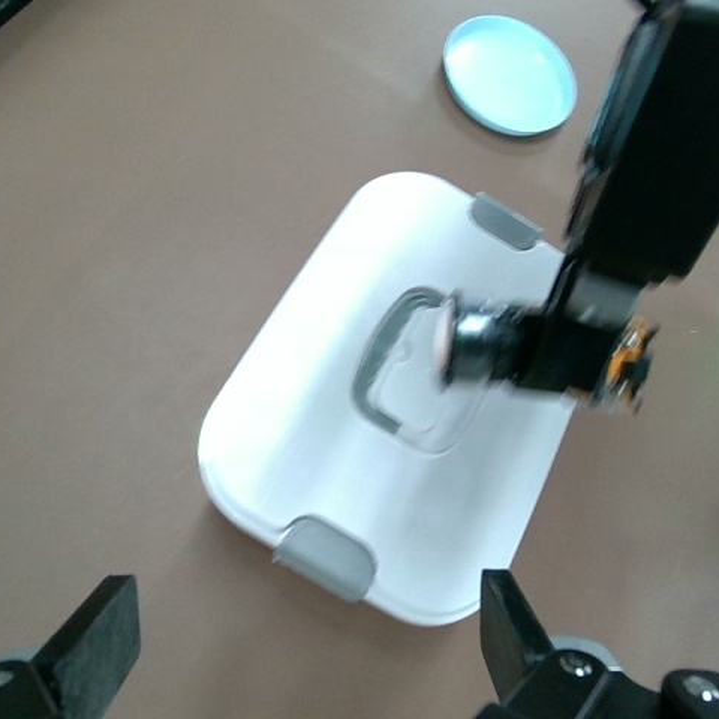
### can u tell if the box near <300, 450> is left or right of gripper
Left!

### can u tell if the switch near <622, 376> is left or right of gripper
Right!

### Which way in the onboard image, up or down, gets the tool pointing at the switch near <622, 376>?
It's up.

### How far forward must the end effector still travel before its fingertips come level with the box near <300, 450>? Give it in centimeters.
The box near <300, 450> is 24.0 centimeters ahead.

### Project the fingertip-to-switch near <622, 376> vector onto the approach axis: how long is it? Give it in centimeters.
Approx. 19.6 centimeters.

